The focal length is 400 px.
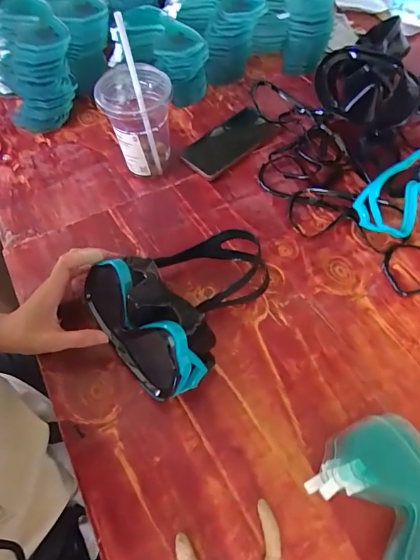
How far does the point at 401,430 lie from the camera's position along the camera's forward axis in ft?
1.187

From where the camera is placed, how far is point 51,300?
428mm

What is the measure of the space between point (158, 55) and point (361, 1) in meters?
0.434

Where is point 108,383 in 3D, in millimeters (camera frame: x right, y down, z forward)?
(-113, 116, 448)

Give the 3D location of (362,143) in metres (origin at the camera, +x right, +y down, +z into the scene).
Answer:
(0.230, -0.205, 0.595)

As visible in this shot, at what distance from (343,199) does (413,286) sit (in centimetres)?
14.7

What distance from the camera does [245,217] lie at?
556 millimetres

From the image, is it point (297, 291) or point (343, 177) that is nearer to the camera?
point (297, 291)

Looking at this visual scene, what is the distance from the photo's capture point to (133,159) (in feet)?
1.844

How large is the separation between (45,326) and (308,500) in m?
0.321

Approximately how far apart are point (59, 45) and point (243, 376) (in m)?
0.517

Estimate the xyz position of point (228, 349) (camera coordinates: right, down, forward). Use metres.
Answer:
(0.021, 0.081, 0.459)

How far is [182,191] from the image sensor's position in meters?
0.584

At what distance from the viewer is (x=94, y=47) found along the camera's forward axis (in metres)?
0.676

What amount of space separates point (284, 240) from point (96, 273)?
0.247 m

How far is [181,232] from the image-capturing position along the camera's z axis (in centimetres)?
55.1

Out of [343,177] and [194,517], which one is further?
[343,177]

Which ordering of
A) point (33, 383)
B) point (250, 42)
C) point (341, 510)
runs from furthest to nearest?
point (250, 42) → point (33, 383) → point (341, 510)

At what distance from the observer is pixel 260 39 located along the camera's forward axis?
703 mm

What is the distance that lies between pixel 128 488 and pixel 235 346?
183mm

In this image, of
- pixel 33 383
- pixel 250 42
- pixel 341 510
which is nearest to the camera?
pixel 341 510

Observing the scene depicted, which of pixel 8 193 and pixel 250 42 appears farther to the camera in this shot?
pixel 250 42

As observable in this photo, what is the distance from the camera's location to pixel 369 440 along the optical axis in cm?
36.6
